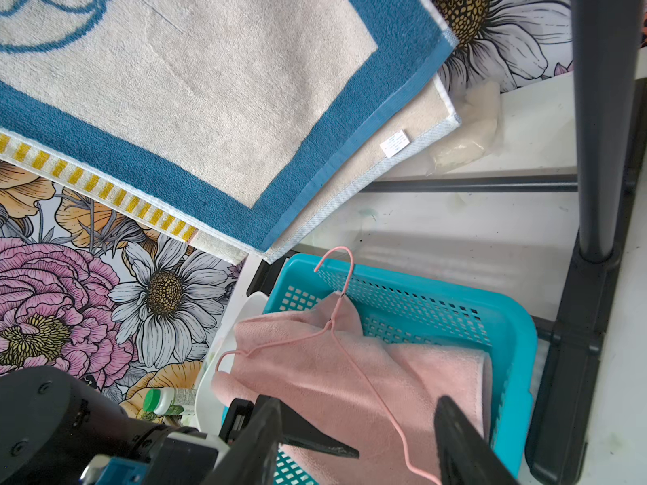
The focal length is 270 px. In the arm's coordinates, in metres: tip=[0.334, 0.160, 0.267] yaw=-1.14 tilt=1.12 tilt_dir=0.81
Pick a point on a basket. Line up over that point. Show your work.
Basket: pixel (411, 308)
Going straight down, the gripper lands at: (515, 420)
Error right in the picture ~ -0.079 m
Error up in the picture ~ 0.111 m
Picture right, in the arm's axes = (cos(yaw), sin(yaw)) = (cos(-1.14), sin(-1.14)) = (0.418, -0.909)
Picture up, in the arm's axes = (-sin(yaw), cos(yaw)) = (0.909, 0.418)
Move = error right * picture right + error up * picture up = -0.079 * (0.418, -0.909) + 0.111 * (0.909, 0.418) = (0.068, 0.118) m
Target = tip + move = (0.334, 0.160) + (0.068, 0.118) = (0.402, 0.278) m
Length of the move = sqrt(0.068**2 + 0.118**2) = 0.136 m
Already lined up (within 0.02 m)? 0.136 >= 0.02, so no
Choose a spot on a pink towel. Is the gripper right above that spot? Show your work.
Pink towel: pixel (303, 372)
Going straight down, the gripper lands at: (515, 420)
Error right in the picture ~ -0.225 m
Error up in the picture ~ 0.049 m
Picture right, in the arm's axes = (cos(yaw), sin(yaw)) = (cos(-1.14), sin(-1.14)) = (0.418, -0.909)
Picture up, in the arm's axes = (-sin(yaw), cos(yaw)) = (0.909, 0.418)
Move = error right * picture right + error up * picture up = -0.225 * (0.418, -0.909) + 0.049 * (0.909, 0.418) = (-0.050, 0.225) m
Target = tip + move = (0.334, 0.160) + (-0.050, 0.225) = (0.284, 0.385) m
Length of the move = sqrt((-0.050)**2 + 0.225**2) = 0.230 m
Lined up (within 0.02 m)? 0.230 >= 0.02, so no
